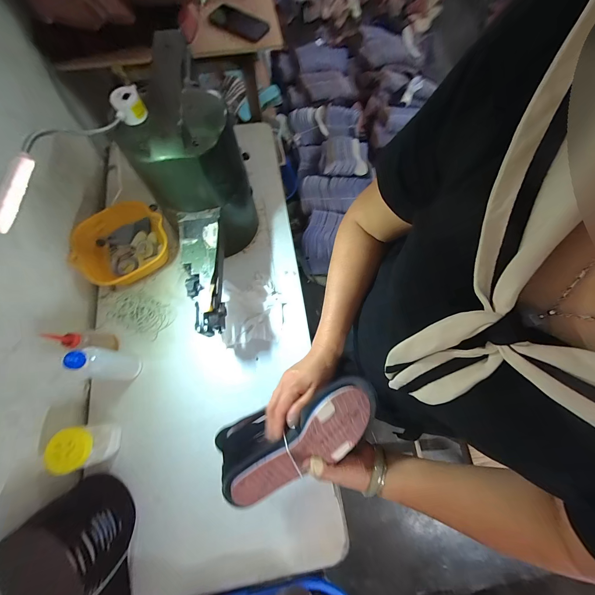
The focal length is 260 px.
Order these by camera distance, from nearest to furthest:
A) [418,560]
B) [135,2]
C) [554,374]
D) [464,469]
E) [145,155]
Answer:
[554,374], [464,469], [145,155], [135,2], [418,560]

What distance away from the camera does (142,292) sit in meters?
0.67

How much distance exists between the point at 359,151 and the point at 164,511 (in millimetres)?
1641

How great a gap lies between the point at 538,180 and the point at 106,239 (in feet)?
2.82

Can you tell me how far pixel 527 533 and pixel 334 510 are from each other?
0.37m

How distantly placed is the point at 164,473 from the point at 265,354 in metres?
0.32

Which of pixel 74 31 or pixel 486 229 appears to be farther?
pixel 74 31

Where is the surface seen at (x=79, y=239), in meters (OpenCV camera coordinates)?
(-0.542, -0.145, 0.639)

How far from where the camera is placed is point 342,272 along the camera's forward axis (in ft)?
1.31

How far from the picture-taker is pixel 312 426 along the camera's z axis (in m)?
0.34

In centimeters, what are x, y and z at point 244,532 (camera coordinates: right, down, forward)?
(-10.5, 46.5, 50.7)

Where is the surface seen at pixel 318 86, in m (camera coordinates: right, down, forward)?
(0.133, -1.345, 1.634)

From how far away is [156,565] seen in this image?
19.04 inches

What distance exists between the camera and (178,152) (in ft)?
1.37

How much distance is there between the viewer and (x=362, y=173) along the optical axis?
138.2 cm

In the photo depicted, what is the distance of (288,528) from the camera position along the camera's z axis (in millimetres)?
519

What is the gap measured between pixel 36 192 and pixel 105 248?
0.17 metres

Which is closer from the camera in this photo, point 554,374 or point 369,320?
point 554,374

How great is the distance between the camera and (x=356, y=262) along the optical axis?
393 millimetres

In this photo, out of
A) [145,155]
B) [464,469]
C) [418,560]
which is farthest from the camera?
[418,560]

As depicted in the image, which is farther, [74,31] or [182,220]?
[74,31]

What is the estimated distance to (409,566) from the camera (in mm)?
1105

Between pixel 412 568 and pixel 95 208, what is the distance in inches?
73.33
